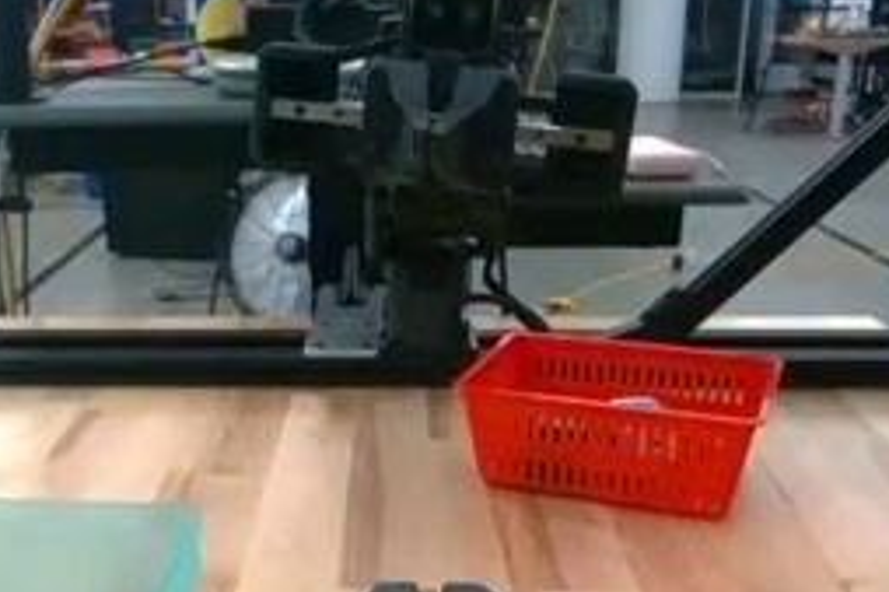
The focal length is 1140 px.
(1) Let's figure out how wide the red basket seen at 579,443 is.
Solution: Around 0.157 m
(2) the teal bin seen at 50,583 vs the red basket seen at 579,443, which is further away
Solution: The red basket
